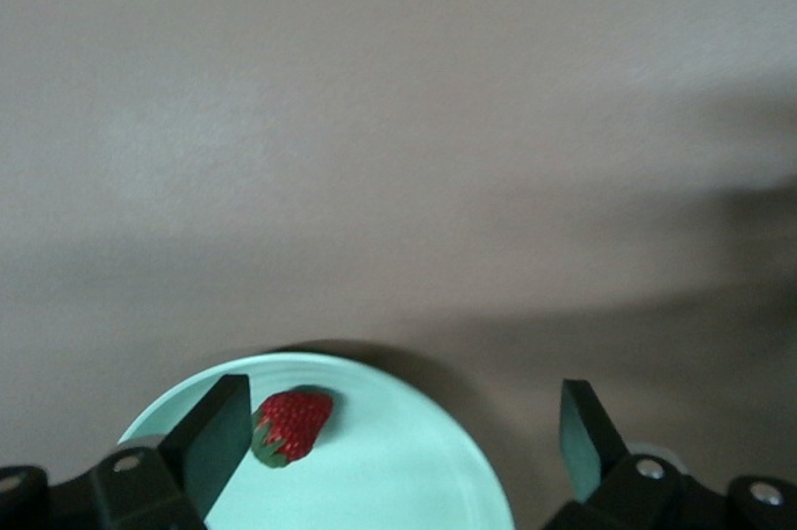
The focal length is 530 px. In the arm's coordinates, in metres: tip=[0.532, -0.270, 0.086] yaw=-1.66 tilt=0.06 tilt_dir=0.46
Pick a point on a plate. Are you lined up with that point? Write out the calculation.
Plate: at (408, 476)
Spot straight below the gripper: (424, 331)
Gap right in the picture ≈ -0.009 m
Gap up in the picture ≈ -0.070 m
Picture right, in the arm's axes = (cos(yaw), sin(yaw)) = (cos(-1.66), sin(-1.66)) = (-0.089, -0.996)
Picture up, in the arm's axes = (-sin(yaw), cos(yaw)) = (0.996, -0.089)
Move = gap right * picture right + gap up * picture up = -0.009 * (-0.089, -0.996) + (-0.070) * (0.996, -0.089) = (-0.069, 0.015) m
Target = tip + move = (0.532, -0.270) + (-0.069, 0.015) = (0.463, -0.255) m
Length of the move = sqrt((-0.069)^2 + 0.015^2) = 0.071 m
Lined up (within 0.02 m)? 0.071 >= 0.02, so no
